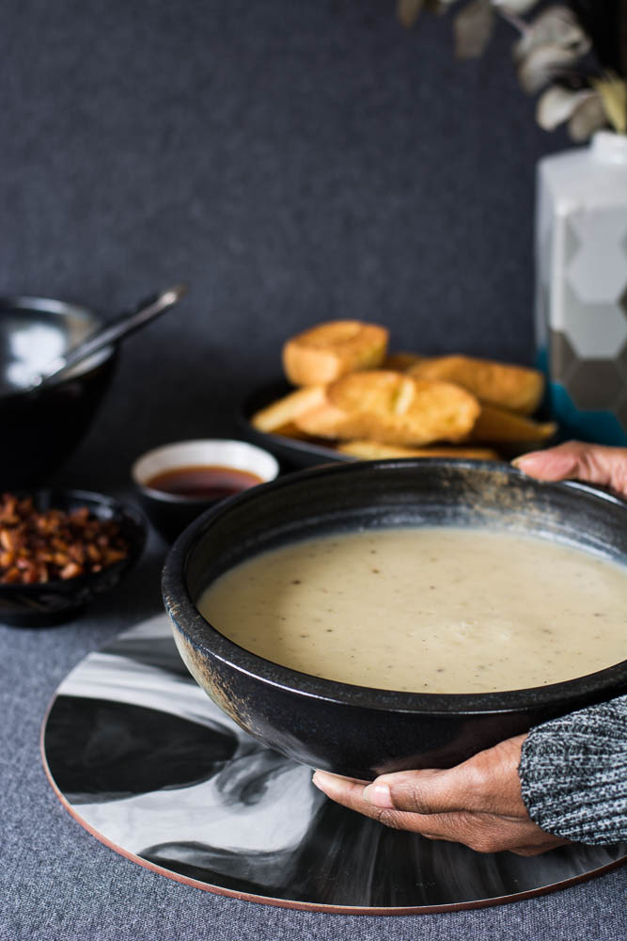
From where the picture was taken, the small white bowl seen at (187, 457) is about 851 mm away.
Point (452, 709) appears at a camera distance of 545 mm.
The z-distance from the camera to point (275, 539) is 686 mm.
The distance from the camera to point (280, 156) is 964 mm.
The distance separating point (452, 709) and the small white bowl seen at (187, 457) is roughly 341 mm.
